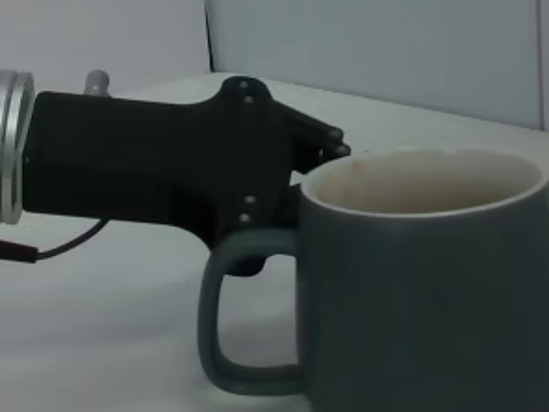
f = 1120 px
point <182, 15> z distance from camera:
104.8 centimetres.
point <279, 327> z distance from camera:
48.8 centimetres.
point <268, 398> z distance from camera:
42.7 centimetres.
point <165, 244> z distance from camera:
60.5 centimetres.
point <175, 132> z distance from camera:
42.5 centimetres.
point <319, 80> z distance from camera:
94.8 centimetres.
